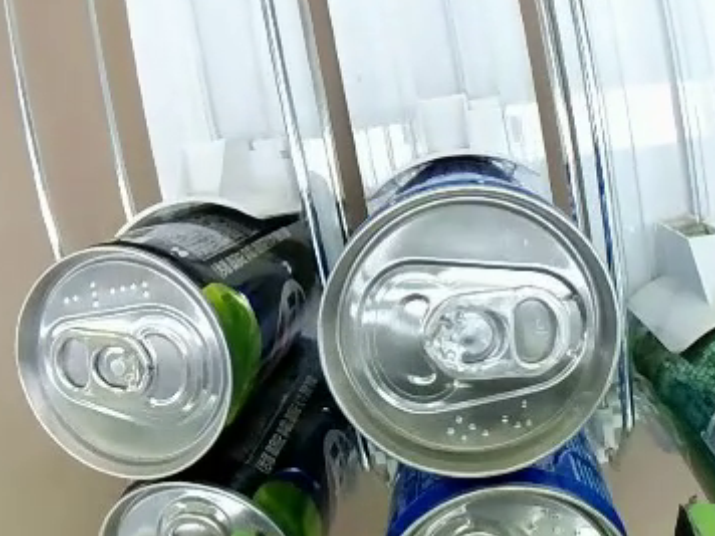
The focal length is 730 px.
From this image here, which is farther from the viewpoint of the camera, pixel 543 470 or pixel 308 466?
pixel 308 466

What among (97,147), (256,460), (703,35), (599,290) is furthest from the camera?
(97,147)

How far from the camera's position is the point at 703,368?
0.17 meters

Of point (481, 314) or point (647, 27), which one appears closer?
point (481, 314)

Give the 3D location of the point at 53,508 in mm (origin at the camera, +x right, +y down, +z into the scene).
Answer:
(-145, 109, 308)

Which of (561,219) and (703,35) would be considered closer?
(561,219)

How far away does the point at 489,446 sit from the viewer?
0.403ft

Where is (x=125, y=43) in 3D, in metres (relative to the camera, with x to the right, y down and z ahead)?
(-0.089, -0.086, 0.260)

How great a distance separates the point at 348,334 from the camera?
0.401 feet

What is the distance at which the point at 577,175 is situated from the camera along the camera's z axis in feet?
0.80

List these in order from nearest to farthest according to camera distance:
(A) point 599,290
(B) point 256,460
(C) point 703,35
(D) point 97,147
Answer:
(A) point 599,290
(B) point 256,460
(C) point 703,35
(D) point 97,147

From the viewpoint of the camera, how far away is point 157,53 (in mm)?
252

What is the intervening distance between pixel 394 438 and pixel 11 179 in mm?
225

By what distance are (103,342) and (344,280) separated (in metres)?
0.06

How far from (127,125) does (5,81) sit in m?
0.06

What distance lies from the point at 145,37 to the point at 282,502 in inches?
6.98

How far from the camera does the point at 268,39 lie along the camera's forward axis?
0.811 feet

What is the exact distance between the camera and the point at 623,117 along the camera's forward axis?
0.24 m

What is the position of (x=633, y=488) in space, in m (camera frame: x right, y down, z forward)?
(0.111, 0.089, 0.270)

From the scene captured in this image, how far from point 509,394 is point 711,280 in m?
0.12

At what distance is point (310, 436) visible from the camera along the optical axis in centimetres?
19.3

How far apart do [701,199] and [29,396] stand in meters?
0.22

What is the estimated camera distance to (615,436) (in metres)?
0.26
